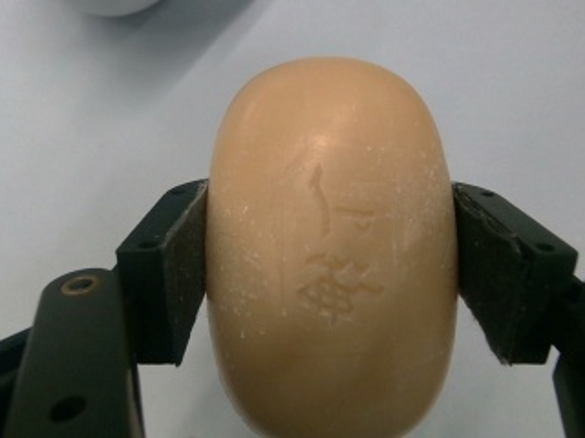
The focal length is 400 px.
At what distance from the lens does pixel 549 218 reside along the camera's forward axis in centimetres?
17.7

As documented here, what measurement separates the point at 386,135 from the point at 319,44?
0.13m

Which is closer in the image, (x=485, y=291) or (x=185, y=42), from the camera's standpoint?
(x=485, y=291)

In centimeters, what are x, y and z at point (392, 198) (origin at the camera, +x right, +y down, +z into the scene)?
(2.0, -0.4, 7.9)

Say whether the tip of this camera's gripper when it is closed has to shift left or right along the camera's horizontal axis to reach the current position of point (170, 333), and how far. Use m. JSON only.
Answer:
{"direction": "left", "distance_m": 0.031}

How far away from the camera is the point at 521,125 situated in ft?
0.60

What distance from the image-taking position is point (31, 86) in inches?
7.38

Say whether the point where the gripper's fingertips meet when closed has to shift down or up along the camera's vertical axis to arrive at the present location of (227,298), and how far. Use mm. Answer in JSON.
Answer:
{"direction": "down", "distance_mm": 21}

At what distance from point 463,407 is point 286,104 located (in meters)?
0.15

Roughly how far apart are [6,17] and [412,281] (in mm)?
226

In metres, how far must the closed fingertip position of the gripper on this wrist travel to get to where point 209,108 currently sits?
0.10

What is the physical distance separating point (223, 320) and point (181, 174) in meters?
0.11

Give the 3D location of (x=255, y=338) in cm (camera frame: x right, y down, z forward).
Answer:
(-0.7, 2.4, 7.9)

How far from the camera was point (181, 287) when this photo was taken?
80mm

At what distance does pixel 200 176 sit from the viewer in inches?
7.13

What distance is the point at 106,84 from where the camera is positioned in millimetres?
188

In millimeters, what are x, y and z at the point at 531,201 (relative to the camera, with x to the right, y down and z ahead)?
(110, -8, 179)

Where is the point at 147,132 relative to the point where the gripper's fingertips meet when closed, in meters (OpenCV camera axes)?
(-0.074, -0.035, 0.077)

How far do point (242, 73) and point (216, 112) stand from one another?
0.02 m

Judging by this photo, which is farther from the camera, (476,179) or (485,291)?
(476,179)

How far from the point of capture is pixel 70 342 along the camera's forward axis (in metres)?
0.06

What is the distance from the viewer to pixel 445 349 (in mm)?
85

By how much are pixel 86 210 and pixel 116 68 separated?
0.07 m

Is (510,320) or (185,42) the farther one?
(185,42)

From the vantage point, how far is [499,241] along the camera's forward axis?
77mm
